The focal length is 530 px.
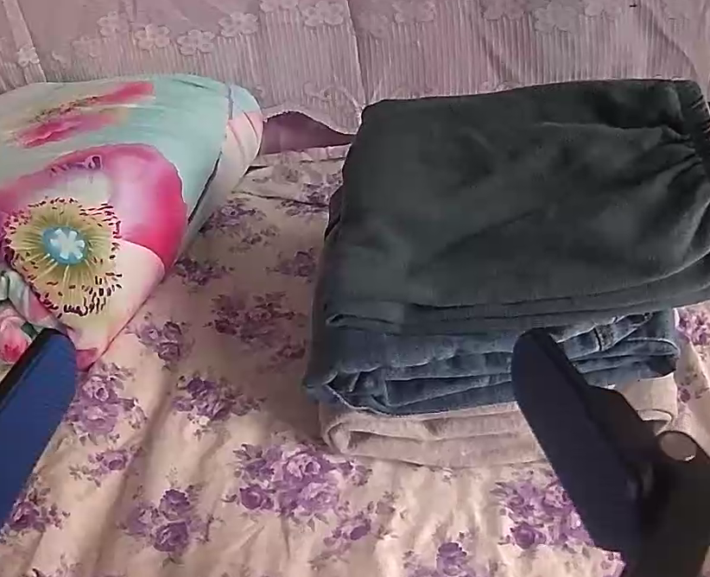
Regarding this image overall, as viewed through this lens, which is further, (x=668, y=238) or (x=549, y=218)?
(x=549, y=218)

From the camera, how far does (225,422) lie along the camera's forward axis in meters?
0.350

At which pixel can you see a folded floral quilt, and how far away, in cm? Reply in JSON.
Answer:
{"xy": [39, 209], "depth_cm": 35.2}

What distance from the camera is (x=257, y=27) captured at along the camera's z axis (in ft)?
1.987

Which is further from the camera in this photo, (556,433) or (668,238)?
(668,238)

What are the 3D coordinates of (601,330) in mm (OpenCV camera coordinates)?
(146, 30, 292)

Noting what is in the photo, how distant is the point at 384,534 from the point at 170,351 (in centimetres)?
21.6

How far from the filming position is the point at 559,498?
0.304m

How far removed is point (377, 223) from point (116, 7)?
0.537m

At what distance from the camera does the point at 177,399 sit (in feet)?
1.180

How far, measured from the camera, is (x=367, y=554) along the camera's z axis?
0.278m

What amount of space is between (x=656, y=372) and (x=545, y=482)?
9.8 cm

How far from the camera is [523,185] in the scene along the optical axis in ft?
0.998

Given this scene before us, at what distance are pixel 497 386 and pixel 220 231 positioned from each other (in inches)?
13.92

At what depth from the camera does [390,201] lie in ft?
1.067

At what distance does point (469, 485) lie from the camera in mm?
319

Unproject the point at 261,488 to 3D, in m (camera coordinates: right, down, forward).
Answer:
(-0.054, 0.126, 0.311)

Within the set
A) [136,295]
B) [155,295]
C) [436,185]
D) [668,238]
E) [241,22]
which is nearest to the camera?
[668,238]
